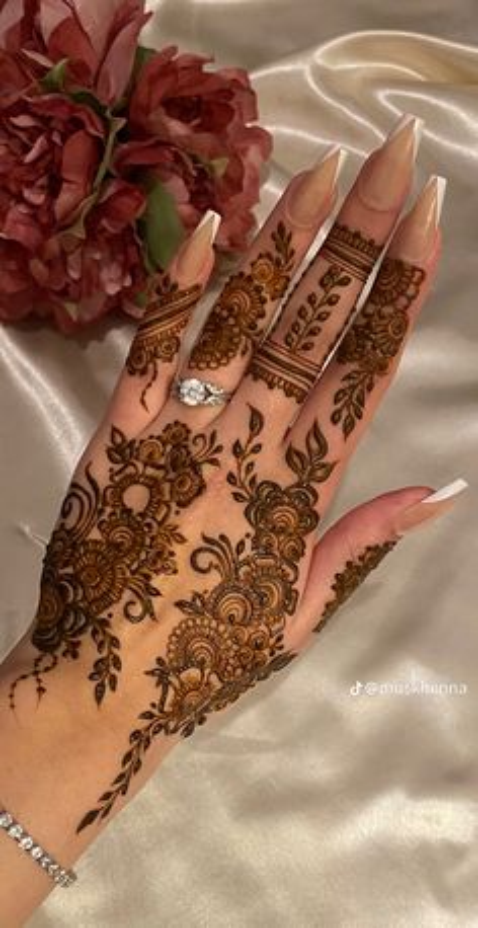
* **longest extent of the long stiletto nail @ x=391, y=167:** 3.0 centimetres.
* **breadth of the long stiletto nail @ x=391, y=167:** 1.3 centimetres.
